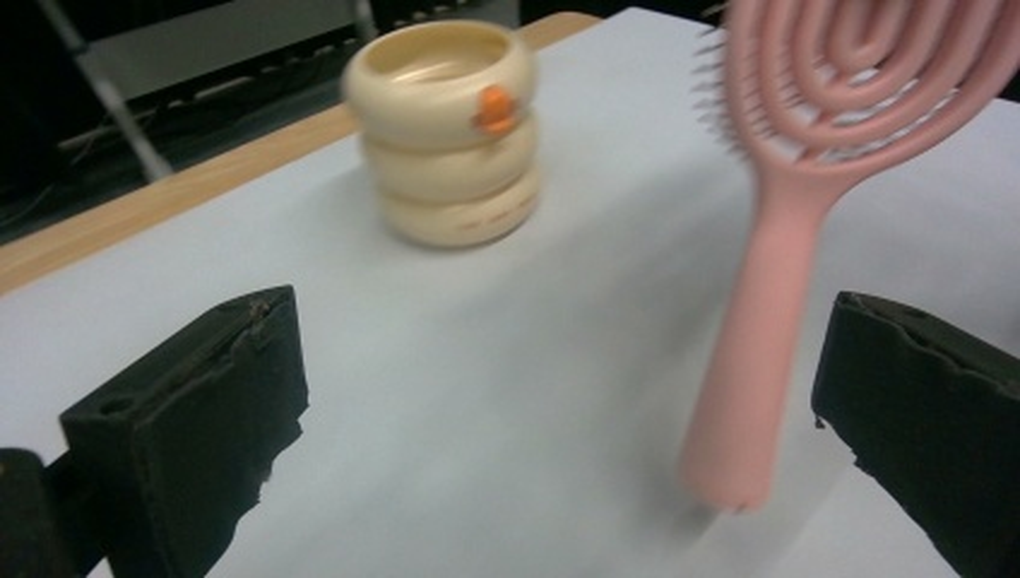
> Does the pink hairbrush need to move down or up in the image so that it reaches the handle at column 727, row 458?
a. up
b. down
b
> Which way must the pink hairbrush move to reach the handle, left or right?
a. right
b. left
b
